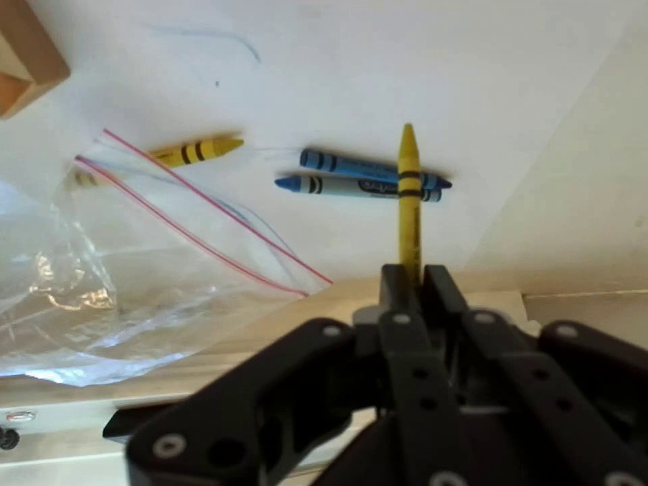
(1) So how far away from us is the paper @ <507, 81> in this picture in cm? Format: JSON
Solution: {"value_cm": 20.8}
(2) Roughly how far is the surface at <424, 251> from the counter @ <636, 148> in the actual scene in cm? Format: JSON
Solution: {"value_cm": 13.3}
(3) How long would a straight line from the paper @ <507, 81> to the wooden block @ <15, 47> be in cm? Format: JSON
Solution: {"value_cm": 18.0}
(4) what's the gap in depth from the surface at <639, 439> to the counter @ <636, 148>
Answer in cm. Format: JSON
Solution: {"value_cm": 15.8}
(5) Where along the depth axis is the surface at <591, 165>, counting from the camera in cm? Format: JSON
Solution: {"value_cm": 27.0}
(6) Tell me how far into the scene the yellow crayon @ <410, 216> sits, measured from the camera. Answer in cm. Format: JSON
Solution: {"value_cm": 16.3}
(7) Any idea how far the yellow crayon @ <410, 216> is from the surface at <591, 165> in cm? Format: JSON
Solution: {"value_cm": 16.2}
